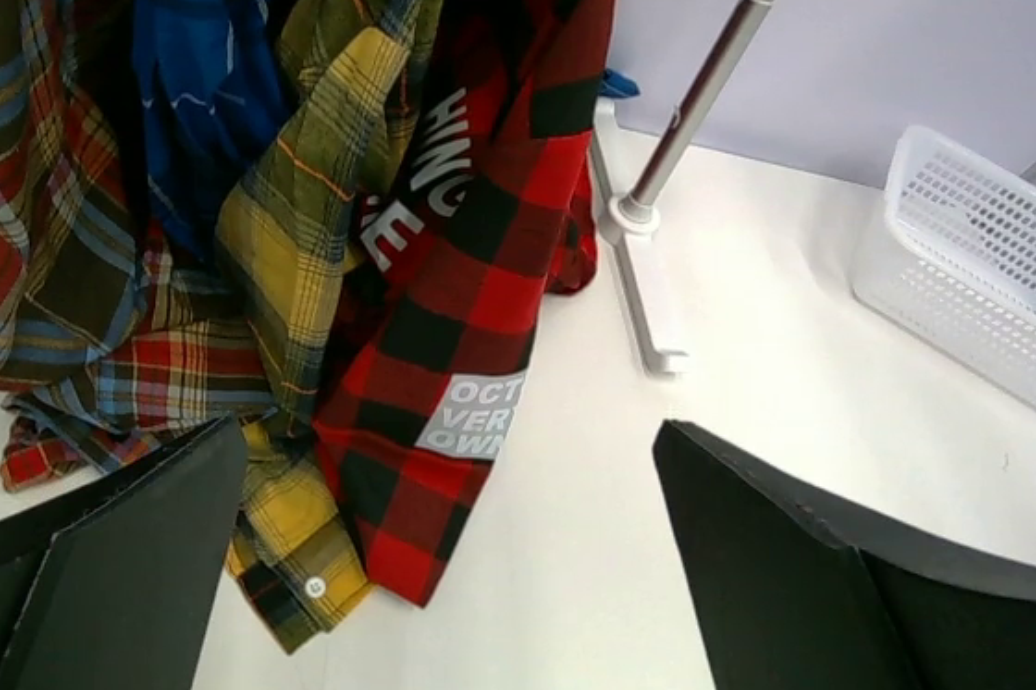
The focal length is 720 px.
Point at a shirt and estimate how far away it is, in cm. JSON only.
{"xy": [206, 69], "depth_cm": 29.8}
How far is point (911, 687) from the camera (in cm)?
6.7
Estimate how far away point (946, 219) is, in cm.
87.8
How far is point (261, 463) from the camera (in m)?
0.473
